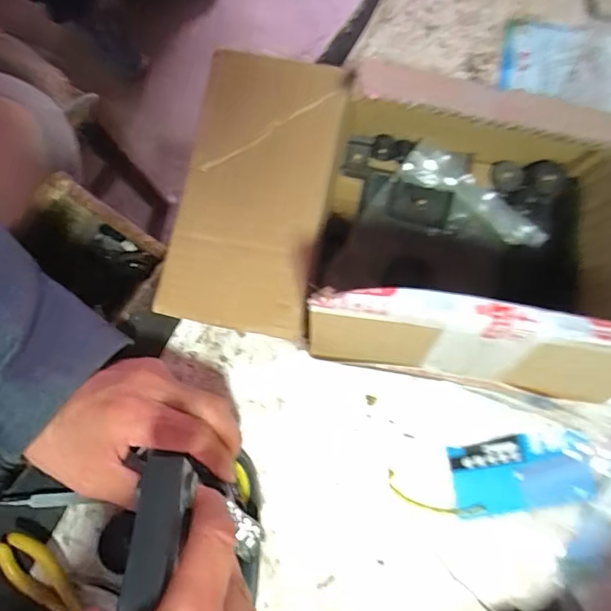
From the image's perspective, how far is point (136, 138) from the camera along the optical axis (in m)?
1.16

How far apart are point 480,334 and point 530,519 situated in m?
0.22

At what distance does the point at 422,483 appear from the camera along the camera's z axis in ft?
1.16

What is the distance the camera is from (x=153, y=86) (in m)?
1.26

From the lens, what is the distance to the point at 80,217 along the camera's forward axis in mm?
525

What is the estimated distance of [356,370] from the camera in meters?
0.36

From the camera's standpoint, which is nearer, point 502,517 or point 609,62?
point 502,517

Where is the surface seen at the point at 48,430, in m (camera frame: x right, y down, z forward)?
(-0.150, 0.073, 0.293)

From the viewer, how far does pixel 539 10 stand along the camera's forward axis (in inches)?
16.42

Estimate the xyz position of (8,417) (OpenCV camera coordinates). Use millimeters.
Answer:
(-171, 65, 290)

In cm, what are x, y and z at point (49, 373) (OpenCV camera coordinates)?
(-15.2, 4.0, 29.7)

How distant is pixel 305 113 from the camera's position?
11.78 inches

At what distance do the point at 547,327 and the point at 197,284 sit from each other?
0.637ft

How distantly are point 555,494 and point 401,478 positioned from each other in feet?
0.38

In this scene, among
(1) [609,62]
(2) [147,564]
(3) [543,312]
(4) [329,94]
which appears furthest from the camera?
(1) [609,62]

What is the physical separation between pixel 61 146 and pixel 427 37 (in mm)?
605

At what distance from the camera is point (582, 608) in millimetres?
325

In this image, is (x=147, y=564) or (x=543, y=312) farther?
(x=147, y=564)

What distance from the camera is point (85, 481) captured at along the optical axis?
296 millimetres

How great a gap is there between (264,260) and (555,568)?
0.30 metres

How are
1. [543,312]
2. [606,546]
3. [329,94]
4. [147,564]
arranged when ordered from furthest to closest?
[606,546], [329,94], [147,564], [543,312]

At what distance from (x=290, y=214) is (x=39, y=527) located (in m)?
0.29

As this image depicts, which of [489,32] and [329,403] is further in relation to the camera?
[489,32]
